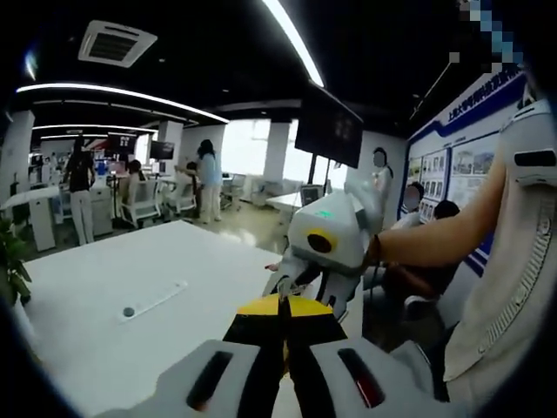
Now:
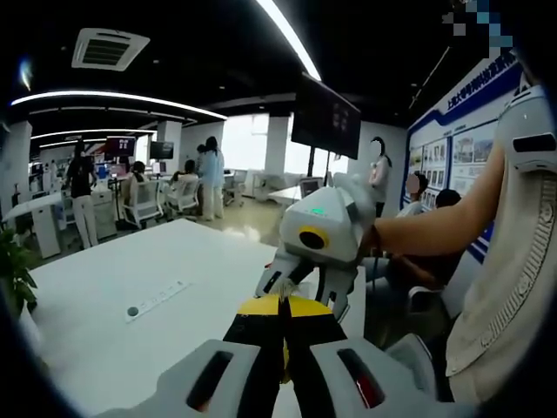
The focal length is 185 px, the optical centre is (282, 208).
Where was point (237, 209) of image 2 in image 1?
[234, 213]
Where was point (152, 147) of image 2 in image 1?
[153, 146]
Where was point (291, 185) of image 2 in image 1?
[289, 191]
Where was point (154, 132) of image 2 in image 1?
[155, 132]
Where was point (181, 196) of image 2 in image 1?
[179, 197]
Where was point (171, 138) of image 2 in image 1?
[172, 138]
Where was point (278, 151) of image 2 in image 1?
[277, 158]
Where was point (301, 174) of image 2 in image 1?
[301, 181]
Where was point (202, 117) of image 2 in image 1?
[204, 119]
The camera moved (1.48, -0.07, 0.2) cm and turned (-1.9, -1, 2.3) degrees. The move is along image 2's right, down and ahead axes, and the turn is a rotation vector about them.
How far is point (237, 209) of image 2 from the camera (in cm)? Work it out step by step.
Match in image 1: (234, 213)
Lens distortion: small
With the camera's turn undone = (234, 213) rotated by (1.9, 1, -2.3) degrees = (238, 209)
Disparity in x = 238 − 237 = 1 px, too small to triangulate
Depth ≈ 441.0 cm
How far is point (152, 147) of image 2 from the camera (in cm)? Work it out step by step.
Match in image 1: (153, 146)
Lens distortion: too large to triangulate
Depth ≈ 272.9 cm
